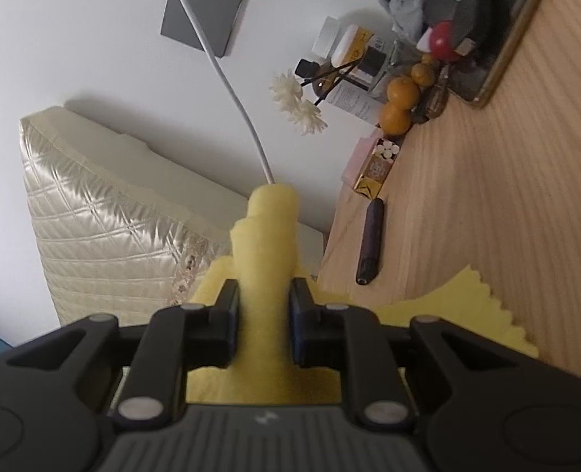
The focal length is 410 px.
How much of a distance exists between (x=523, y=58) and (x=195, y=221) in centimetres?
45.3

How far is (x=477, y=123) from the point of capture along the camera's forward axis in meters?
0.220

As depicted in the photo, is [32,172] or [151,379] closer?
[151,379]

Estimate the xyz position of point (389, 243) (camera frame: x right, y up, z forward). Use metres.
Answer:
(0.068, -0.006, 0.285)

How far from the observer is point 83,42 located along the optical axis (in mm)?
486

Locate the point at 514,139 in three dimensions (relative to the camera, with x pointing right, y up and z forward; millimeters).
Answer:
(108, 43, 175)

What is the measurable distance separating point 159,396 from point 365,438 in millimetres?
32

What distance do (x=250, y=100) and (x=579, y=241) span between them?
44.9 cm

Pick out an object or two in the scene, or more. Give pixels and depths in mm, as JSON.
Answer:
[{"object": "yellow cloth", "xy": [265, 256], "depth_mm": 138}]

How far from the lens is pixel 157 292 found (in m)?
0.631

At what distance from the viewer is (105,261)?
62.1 centimetres

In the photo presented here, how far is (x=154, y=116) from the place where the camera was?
1.828 ft

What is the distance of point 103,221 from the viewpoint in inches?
22.04

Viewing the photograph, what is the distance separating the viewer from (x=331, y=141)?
517mm

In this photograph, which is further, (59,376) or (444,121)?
(444,121)

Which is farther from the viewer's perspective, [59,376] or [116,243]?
[116,243]

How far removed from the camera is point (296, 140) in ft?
1.738

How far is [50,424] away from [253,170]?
1.808 feet
